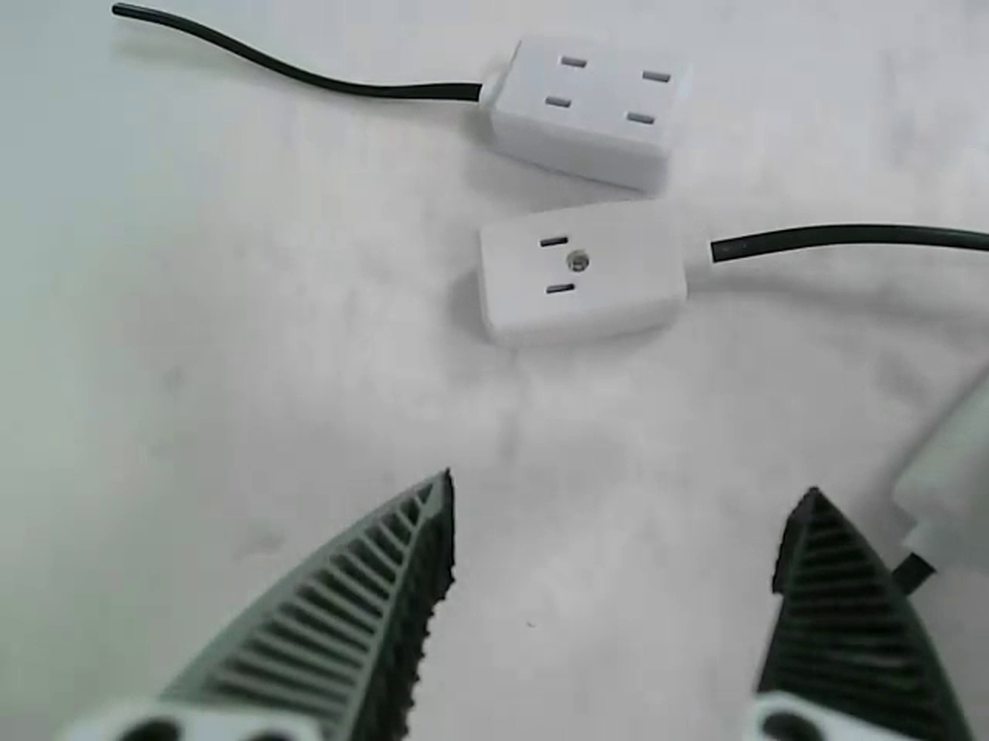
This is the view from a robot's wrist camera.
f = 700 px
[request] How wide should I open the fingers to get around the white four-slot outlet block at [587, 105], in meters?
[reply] 0.031 m
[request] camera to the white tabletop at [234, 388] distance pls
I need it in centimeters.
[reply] 17.8 cm
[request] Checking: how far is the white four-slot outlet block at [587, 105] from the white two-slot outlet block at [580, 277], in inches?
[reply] 1.6 in
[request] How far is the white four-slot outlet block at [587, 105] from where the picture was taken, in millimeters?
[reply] 164 mm
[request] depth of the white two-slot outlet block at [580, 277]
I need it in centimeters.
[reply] 15.8 cm
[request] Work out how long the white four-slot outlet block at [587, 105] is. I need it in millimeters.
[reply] 49 mm
